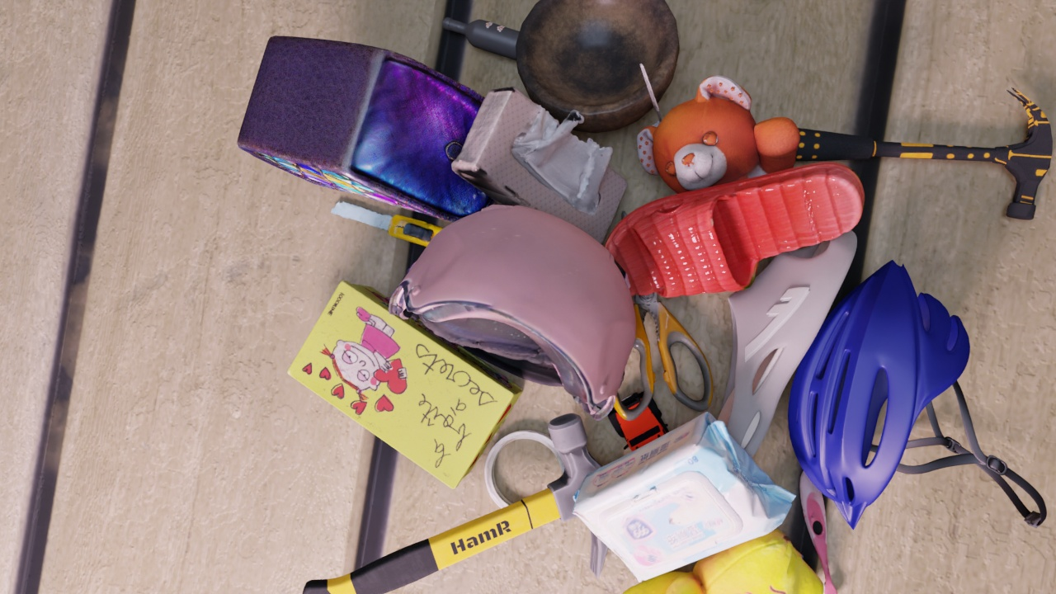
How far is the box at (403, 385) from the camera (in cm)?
81.0
